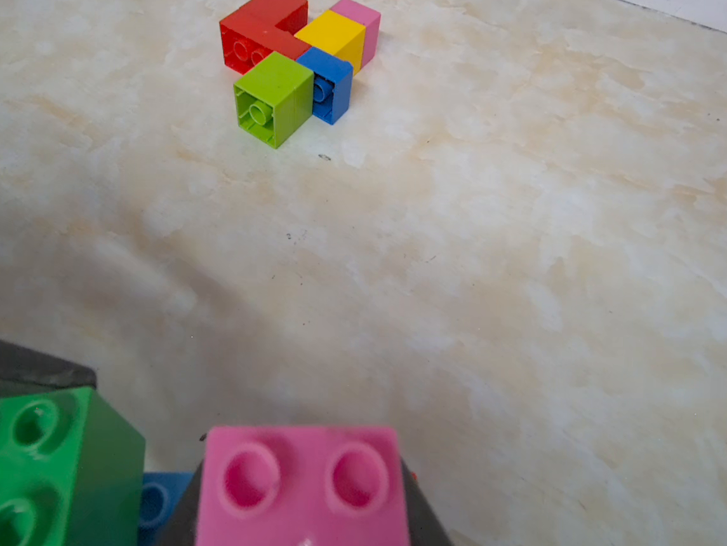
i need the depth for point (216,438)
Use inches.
2.8 in
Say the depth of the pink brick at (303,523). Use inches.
2.6 in
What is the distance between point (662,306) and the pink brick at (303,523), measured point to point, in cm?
23.5 cm
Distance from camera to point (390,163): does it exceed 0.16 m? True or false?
true
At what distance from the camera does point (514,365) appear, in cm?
21.3 cm
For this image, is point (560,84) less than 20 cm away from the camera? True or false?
false
